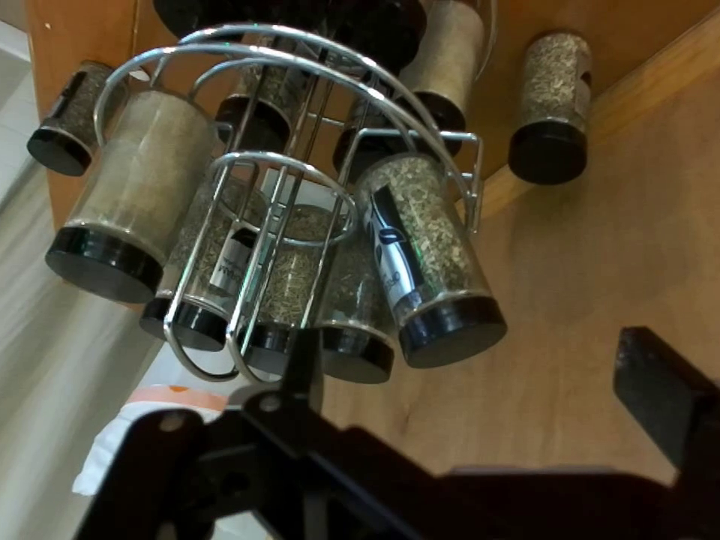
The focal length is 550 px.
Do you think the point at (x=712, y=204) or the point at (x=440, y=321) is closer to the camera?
the point at (x=440, y=321)

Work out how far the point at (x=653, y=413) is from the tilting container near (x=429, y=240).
110 millimetres

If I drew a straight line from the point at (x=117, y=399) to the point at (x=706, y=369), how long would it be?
1546 millimetres

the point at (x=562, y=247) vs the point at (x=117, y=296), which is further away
the point at (x=562, y=247)

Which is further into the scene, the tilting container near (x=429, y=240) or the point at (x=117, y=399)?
the point at (x=117, y=399)

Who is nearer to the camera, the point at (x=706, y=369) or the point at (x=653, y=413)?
the point at (x=653, y=413)

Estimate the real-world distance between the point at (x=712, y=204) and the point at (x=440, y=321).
154 millimetres

